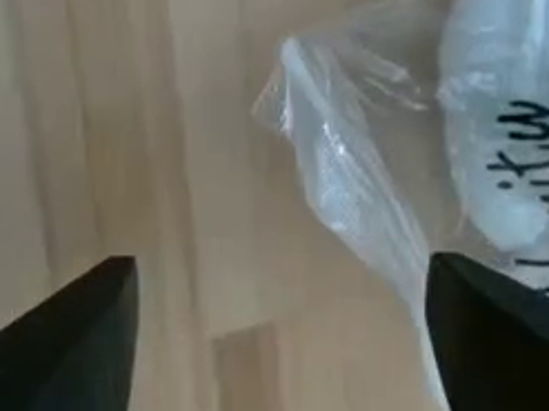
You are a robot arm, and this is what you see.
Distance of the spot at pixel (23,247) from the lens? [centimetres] 11.1 cm
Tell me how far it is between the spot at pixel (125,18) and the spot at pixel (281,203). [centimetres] 4.1 cm
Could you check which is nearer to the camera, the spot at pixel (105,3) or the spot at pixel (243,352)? the spot at pixel (105,3)
